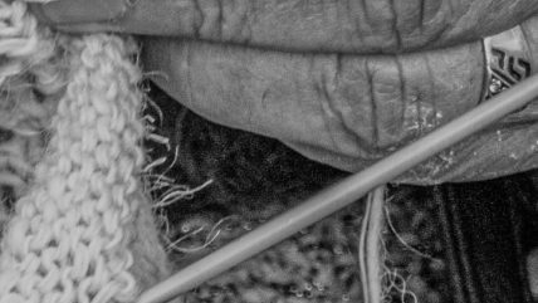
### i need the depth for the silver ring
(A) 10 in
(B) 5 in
A

